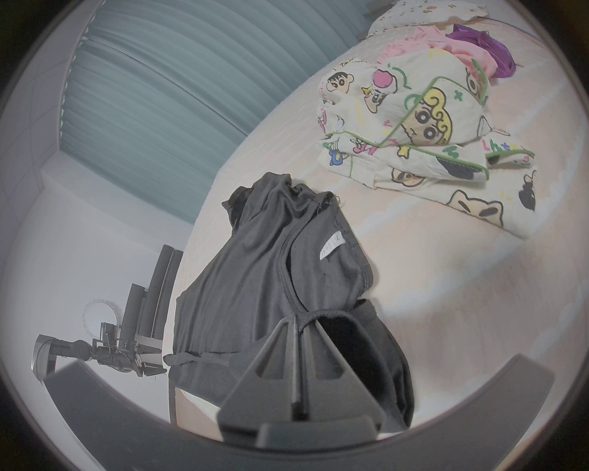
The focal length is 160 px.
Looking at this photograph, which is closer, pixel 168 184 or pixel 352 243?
pixel 352 243

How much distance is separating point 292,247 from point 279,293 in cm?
5.9

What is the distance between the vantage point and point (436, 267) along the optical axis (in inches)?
3.58

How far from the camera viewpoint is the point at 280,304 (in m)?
0.17

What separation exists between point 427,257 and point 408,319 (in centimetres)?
4.8

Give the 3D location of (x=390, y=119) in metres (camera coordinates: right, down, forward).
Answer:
(0.086, -0.104, 0.108)

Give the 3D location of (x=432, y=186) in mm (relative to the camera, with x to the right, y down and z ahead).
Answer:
(116, -41, 104)

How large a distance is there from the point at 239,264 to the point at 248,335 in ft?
0.40

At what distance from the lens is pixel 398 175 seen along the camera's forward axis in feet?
0.40

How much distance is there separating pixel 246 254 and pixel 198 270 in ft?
0.99

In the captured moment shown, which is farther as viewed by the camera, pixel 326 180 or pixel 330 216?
pixel 326 180

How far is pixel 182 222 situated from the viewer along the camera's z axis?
2.20 metres

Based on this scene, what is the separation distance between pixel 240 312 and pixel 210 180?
1963 mm

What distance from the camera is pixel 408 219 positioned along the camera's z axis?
0.392 feet

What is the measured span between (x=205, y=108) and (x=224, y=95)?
21.5 centimetres

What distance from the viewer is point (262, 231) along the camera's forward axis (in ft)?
0.78

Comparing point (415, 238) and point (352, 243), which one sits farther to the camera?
point (352, 243)

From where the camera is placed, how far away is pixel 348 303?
113 mm

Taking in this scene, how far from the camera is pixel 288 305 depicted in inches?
6.46

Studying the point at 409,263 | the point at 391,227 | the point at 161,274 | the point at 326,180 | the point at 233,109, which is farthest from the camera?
the point at 161,274

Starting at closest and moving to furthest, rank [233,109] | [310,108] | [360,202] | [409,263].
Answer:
[409,263]
[360,202]
[310,108]
[233,109]

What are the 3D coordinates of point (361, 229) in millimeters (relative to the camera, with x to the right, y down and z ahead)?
(67, -7, 149)

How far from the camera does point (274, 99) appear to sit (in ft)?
3.63
